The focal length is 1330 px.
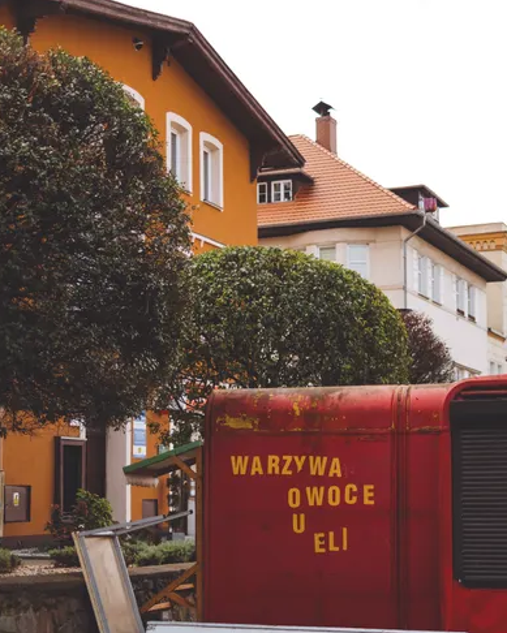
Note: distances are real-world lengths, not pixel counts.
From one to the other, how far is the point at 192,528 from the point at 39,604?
1117cm

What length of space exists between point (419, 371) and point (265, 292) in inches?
723

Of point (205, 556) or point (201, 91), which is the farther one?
point (201, 91)

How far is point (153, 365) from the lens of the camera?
37.9 ft

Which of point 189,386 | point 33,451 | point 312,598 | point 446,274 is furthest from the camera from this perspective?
point 446,274

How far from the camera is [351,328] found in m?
20.0

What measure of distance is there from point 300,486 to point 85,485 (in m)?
15.9

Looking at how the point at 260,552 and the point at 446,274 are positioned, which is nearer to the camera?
the point at 260,552

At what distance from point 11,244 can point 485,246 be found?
177 ft

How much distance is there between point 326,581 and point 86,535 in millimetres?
1963

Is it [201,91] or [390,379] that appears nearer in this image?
[390,379]

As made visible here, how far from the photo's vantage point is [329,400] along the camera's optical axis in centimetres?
1087

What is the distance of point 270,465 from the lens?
1091cm

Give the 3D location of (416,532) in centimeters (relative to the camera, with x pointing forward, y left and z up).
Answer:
(1047, -129, -171)

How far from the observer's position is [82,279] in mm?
10817

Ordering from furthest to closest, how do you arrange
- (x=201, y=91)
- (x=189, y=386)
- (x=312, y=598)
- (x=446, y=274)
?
(x=446, y=274) > (x=201, y=91) > (x=189, y=386) > (x=312, y=598)

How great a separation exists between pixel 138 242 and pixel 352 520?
2895 mm

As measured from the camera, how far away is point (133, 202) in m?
11.2

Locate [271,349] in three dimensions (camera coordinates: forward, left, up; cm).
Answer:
(1960, -27, -49)

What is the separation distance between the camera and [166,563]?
13.1 metres

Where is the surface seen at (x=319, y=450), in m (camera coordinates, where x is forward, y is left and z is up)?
(10.78, -0.54, -1.08)

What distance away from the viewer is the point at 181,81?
28913 mm

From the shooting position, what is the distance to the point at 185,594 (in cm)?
1228
